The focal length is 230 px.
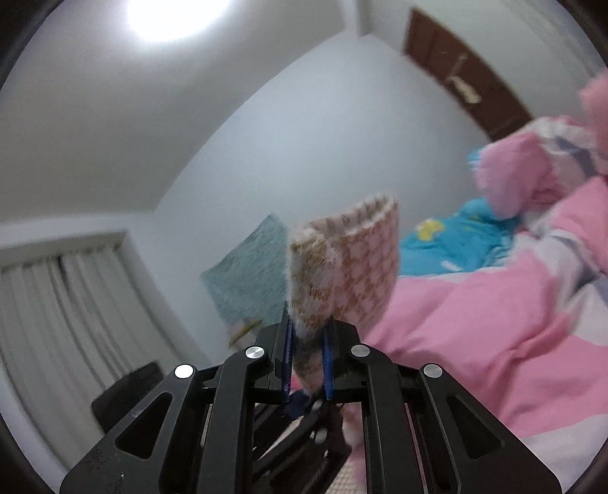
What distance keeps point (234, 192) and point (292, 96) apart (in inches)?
43.49

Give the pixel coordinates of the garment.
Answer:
(342, 266)

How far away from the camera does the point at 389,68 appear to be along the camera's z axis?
1702 mm

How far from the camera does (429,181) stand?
6.122ft

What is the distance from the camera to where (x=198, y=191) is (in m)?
2.223

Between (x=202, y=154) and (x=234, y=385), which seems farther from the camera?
(x=202, y=154)

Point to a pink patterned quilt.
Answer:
(475, 323)

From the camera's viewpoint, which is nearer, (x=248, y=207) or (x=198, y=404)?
(x=198, y=404)

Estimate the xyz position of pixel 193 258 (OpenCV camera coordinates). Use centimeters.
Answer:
(-129.1, 11.2, 238.5)

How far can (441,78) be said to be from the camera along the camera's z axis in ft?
4.508

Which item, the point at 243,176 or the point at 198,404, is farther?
the point at 243,176

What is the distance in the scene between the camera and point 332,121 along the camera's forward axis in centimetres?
191.3

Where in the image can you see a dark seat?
(125, 388)

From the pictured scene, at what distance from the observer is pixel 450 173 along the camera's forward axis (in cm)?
181.8

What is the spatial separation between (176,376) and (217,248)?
7.958ft

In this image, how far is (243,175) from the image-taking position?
6.967ft

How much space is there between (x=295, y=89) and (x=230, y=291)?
7.149 ft

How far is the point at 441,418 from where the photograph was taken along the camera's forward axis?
0.149 feet

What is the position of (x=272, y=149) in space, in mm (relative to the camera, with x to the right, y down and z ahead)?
(-349, -927, 2035)

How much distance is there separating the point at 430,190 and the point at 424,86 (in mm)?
1094
